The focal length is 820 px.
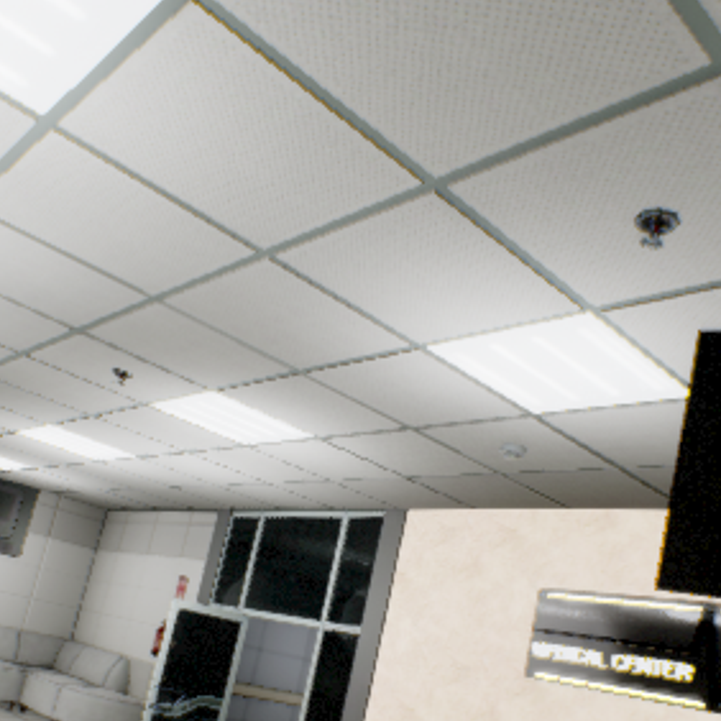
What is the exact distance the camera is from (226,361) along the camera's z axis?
16.8 ft

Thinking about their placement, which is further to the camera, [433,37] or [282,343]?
[282,343]

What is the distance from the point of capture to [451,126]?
268 cm

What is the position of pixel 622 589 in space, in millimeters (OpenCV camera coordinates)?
(2009, 1782, 6123)

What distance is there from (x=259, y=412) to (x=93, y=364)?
1212 millimetres

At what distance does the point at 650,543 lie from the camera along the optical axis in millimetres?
6133

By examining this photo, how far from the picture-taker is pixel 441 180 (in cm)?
297

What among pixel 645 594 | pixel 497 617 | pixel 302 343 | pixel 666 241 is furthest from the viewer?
pixel 497 617

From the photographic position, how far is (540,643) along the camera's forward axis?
6356 mm

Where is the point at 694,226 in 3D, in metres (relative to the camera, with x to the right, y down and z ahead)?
(1.11, -0.42, 2.88)

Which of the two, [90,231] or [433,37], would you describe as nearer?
[433,37]

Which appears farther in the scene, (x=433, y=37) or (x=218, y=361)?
(x=218, y=361)

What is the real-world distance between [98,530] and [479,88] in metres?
12.2

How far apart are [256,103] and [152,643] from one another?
964 cm

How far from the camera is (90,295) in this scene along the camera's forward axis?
4.58 m

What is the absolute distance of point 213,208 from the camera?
3437 mm

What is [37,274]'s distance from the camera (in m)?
4.47

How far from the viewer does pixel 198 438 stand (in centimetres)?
716

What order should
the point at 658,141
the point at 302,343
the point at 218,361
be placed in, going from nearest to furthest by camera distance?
1. the point at 658,141
2. the point at 302,343
3. the point at 218,361

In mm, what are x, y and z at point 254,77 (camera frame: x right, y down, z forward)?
(-327, -825, 2670)

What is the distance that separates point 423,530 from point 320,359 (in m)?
3.67

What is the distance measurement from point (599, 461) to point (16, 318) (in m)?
3.85

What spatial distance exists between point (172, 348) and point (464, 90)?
3.05 metres
